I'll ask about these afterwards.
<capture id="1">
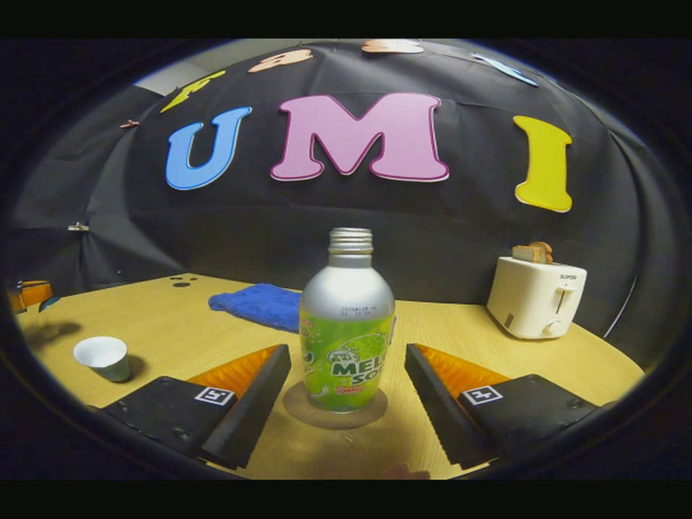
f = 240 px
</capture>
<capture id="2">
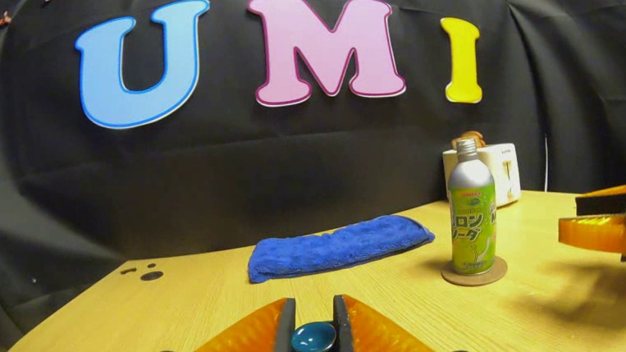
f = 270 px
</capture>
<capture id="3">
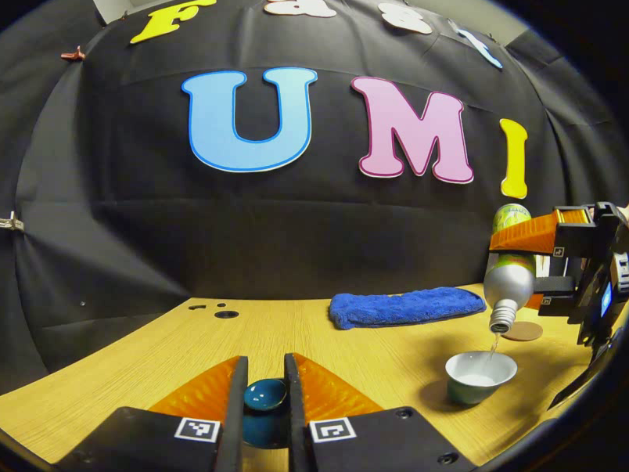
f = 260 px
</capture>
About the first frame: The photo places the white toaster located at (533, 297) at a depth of 10 inches.
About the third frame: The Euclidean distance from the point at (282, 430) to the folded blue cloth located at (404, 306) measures 19 inches.
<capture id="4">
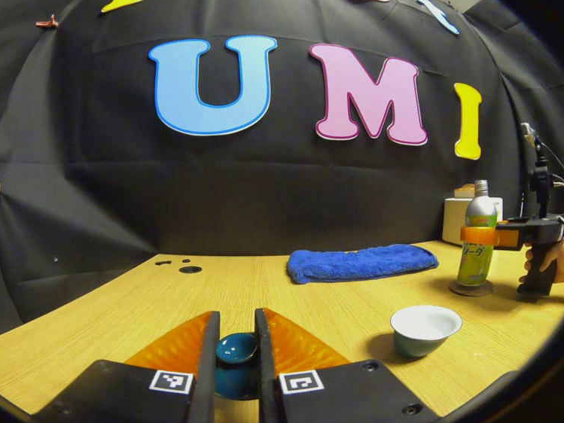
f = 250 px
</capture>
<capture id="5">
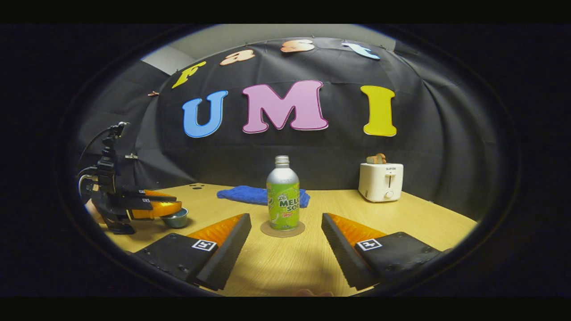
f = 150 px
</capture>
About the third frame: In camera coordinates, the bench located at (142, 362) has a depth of 9 inches.
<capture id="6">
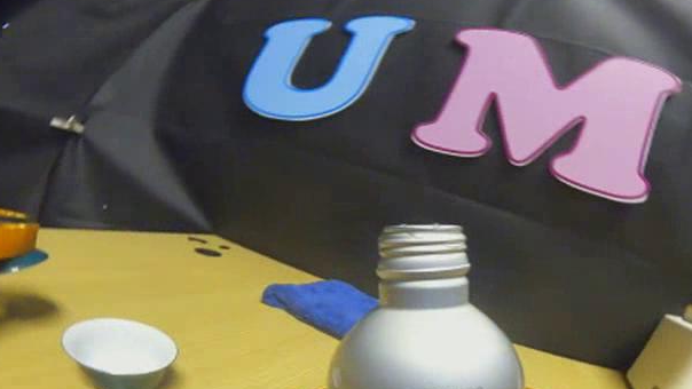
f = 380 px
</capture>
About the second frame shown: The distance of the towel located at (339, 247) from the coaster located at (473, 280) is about 10 inches.
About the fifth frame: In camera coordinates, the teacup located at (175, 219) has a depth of 9 inches.
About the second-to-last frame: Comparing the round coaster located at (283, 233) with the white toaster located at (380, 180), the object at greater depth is the white toaster.
